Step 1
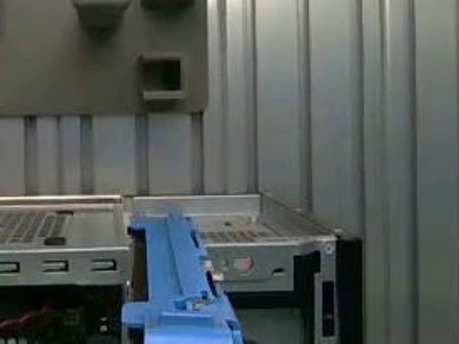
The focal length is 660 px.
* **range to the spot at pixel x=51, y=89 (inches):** 17.7
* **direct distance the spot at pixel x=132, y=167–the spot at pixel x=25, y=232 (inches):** 5.8
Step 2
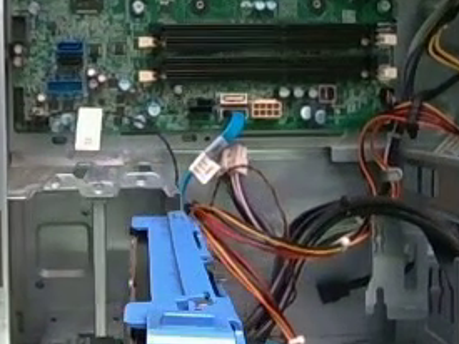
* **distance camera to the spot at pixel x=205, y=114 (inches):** 16.4
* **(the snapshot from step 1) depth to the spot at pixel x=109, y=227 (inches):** 13.8
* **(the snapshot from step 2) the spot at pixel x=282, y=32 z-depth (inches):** 16.4
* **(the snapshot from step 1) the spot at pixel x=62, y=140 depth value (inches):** 18.1
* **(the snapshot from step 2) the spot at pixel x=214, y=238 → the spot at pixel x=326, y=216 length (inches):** 2.7
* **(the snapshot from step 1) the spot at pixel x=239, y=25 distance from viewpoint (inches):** 18.8
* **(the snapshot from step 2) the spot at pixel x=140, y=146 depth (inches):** 16.5
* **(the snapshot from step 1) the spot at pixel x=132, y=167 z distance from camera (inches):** 18.5
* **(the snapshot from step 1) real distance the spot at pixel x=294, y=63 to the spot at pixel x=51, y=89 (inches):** 7.0
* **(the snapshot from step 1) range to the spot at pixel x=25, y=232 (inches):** 13.0
